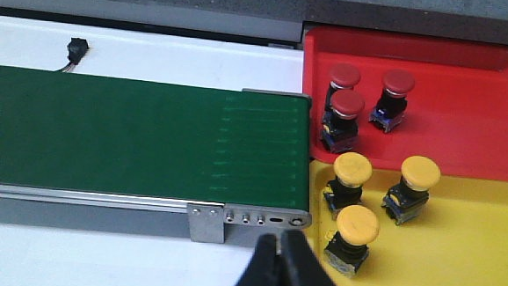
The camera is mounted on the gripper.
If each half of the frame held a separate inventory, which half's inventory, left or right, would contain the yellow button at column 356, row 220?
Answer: right
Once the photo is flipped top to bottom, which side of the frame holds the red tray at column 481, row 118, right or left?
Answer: right
